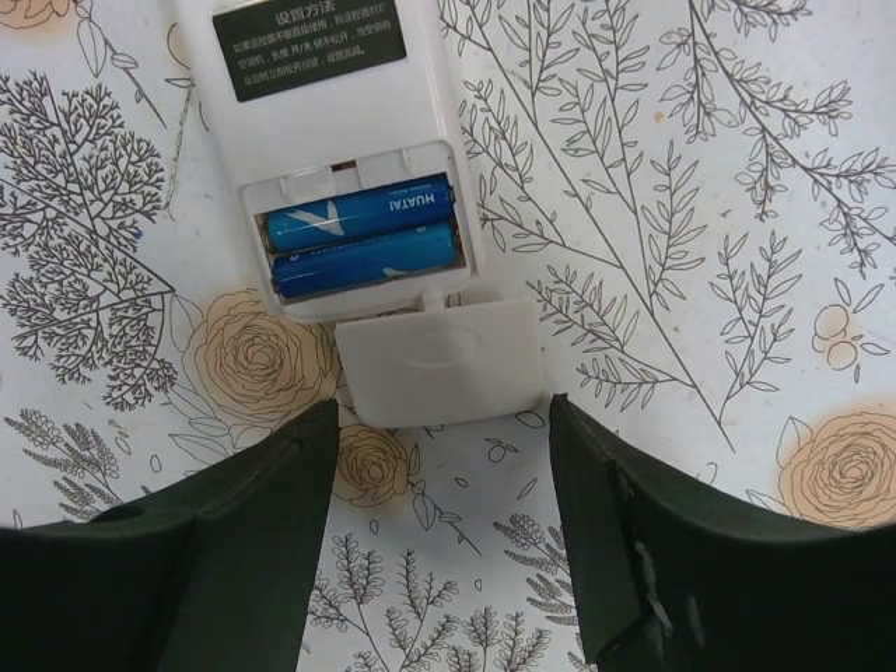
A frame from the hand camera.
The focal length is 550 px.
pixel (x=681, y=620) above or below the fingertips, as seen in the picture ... below
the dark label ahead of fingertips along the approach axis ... 37 mm
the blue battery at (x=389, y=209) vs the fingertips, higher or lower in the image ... higher
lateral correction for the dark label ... left
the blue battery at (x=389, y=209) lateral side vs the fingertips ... left
